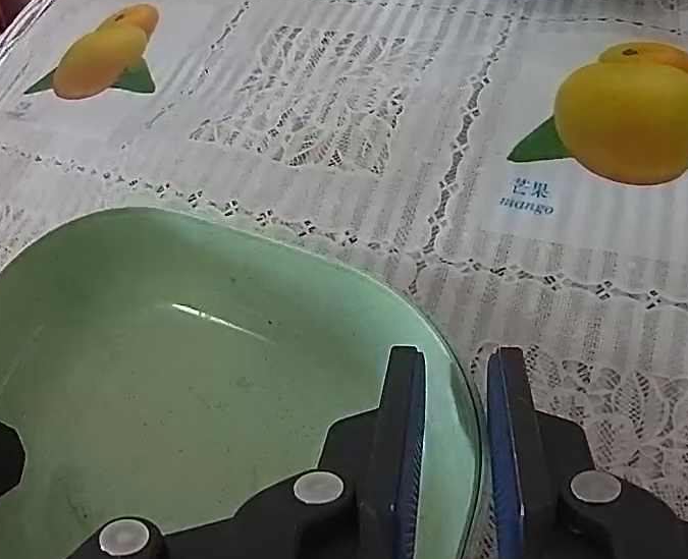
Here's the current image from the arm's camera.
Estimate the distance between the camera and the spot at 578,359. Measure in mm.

163 mm

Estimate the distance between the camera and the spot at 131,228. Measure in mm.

173 mm

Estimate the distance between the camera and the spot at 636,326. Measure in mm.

162 mm

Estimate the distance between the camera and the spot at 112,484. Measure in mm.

159 mm

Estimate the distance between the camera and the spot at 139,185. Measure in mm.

231 mm

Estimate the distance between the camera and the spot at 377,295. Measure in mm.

143 mm

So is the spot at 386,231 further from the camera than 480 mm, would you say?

no

